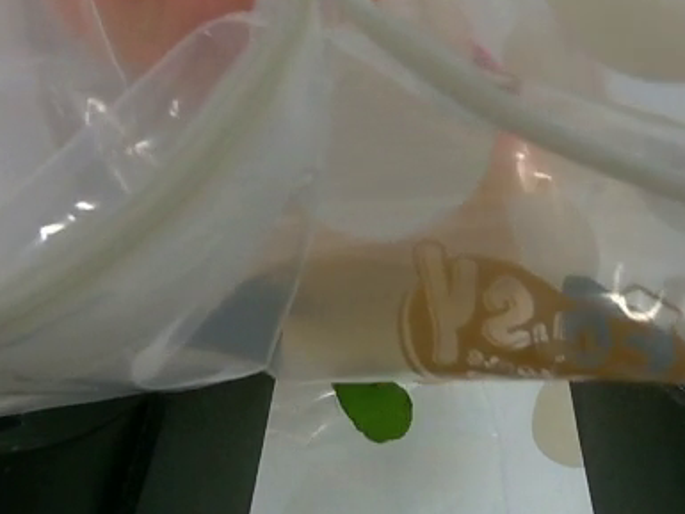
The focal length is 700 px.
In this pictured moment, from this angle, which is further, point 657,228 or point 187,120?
point 657,228

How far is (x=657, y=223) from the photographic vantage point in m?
0.244

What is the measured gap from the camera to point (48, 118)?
188 mm

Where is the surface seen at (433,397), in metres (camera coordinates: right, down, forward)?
(0.030, 0.045, 0.226)

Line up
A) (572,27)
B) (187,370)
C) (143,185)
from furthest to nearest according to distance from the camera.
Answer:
(572,27)
(143,185)
(187,370)

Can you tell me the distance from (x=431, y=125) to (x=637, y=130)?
0.082m

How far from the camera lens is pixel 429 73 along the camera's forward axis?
0.214 meters

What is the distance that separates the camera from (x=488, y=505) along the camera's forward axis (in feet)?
0.794

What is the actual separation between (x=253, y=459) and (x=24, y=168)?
0.342 ft

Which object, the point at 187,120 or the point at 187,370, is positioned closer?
the point at 187,370

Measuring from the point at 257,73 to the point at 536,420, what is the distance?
0.150 metres

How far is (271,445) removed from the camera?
0.213 m

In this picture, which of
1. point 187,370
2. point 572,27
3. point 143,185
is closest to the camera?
point 187,370

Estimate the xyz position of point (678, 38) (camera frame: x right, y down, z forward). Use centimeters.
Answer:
(12.5, -8.1, 24.2)

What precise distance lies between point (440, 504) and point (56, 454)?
191mm

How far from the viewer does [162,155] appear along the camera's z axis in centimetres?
18.3

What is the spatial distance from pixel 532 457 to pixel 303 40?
16.3 centimetres

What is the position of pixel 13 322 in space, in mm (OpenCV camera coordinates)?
(-74, 14, 166)

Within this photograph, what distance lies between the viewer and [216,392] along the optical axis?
0.358 feet

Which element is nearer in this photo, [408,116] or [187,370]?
[187,370]

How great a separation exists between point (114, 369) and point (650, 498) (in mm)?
75

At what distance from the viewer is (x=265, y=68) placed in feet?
0.634

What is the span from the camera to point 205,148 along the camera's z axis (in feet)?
0.603
